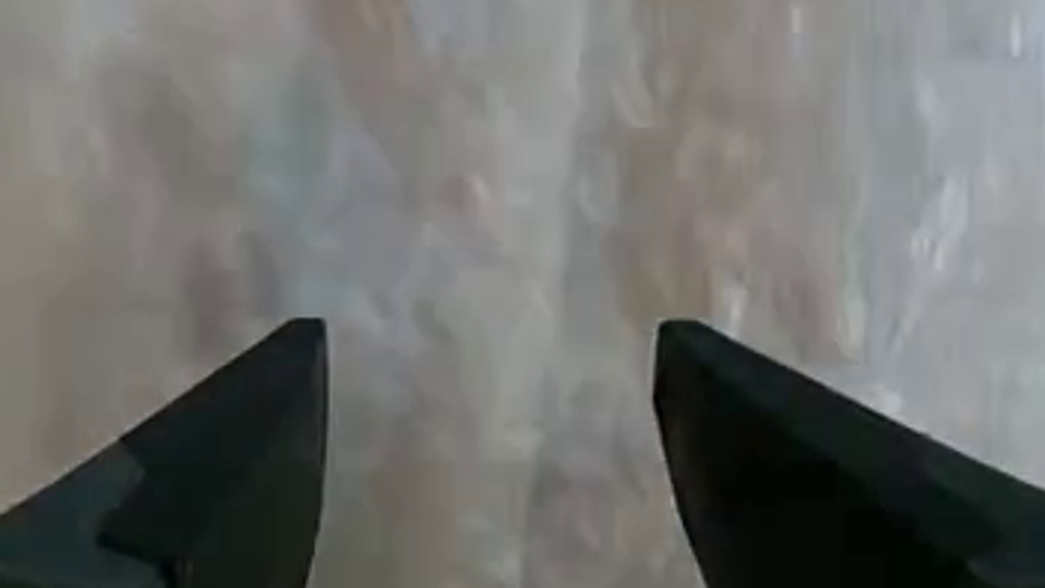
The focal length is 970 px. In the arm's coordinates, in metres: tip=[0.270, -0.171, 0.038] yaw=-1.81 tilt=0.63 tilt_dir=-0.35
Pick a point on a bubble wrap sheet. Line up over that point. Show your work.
Bubble wrap sheet: at (90, 7)
Where the gripper would land: (463, 392)
Offset right in the image ≈ -0.063 m
Offset up in the image ≈ 0.065 m
Image right, in the arm's axes = (cos(yaw), sin(yaw)) = (cos(-1.81), sin(-1.81)) = (-0.237, -0.972)
Image up, in the arm's axes = (-sin(yaw), cos(yaw)) = (0.972, -0.237)
Move = offset right × image right + offset up × image up = -0.063 × (-0.237, -0.972) + 0.065 × (0.972, -0.237) = (0.078, 0.046) m
Target = tip + move = (0.270, -0.171) + (0.078, 0.046) = (0.348, -0.125) m
Distance to move = √(0.078² + 0.046²) = 0.091 m
Lined up to begin with (within 0.02 m)? 0.091 ≥ 0.02, so no
